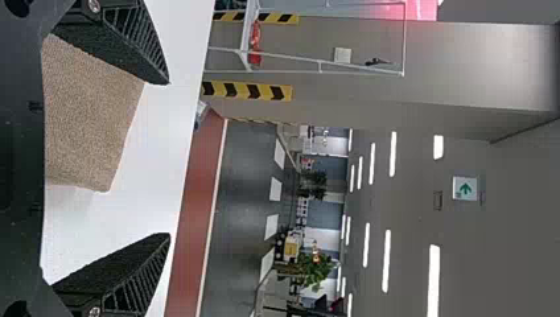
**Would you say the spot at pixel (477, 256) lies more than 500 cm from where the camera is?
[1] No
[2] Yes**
[1]

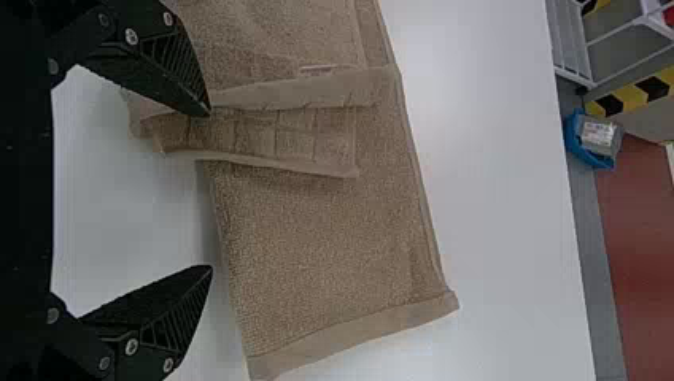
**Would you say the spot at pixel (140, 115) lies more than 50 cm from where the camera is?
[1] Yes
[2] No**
[2]

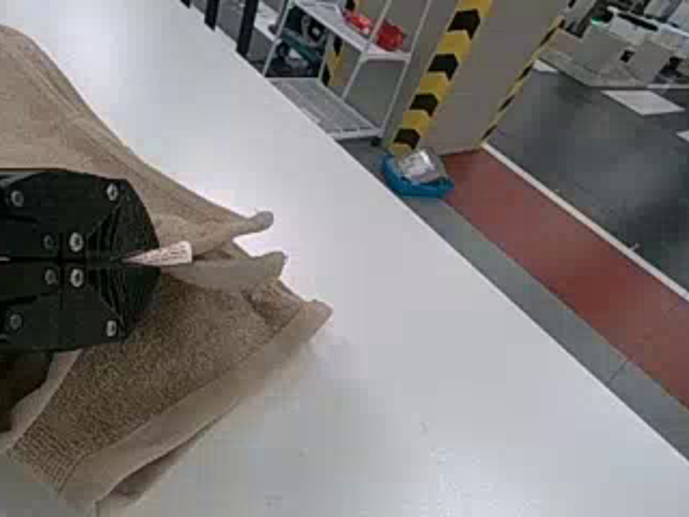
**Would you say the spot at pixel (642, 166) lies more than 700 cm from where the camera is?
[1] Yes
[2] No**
[2]

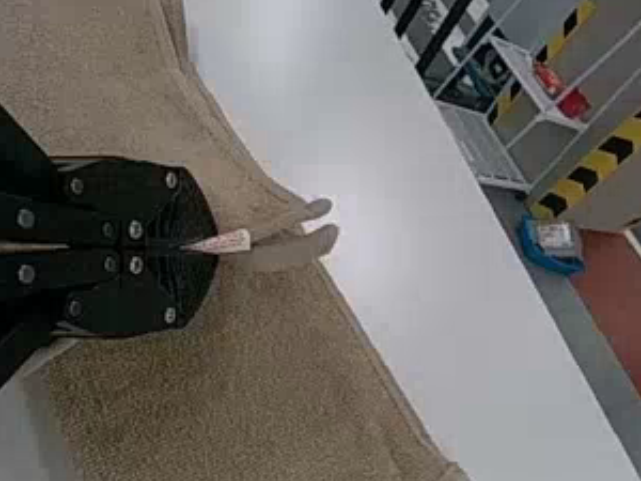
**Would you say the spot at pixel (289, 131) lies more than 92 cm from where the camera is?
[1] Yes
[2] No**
[2]

